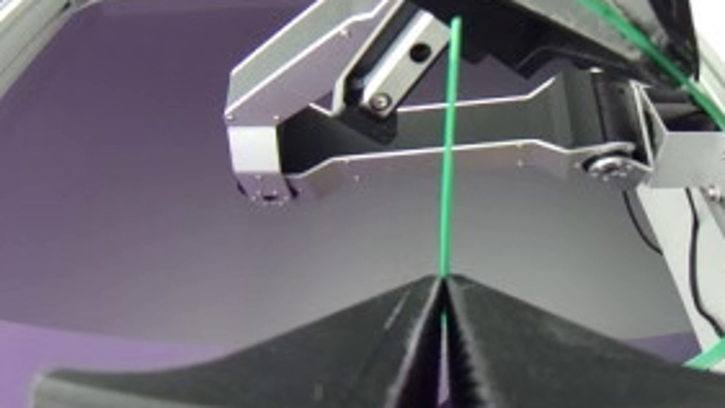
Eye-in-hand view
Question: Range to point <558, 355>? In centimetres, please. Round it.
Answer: Approximately 6cm

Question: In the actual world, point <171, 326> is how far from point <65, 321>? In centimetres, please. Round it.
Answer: Approximately 32cm

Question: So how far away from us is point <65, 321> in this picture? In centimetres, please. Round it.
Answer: Approximately 145cm

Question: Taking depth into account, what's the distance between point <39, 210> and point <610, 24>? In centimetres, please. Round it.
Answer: Approximately 185cm

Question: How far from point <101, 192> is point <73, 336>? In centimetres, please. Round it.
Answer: Approximately 44cm

